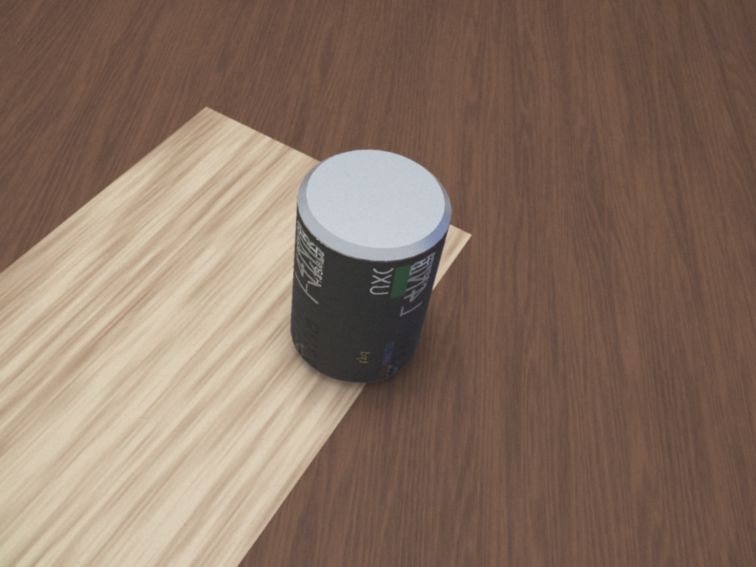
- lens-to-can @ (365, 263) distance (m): 0.362
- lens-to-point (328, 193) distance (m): 0.378
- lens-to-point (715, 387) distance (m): 0.470
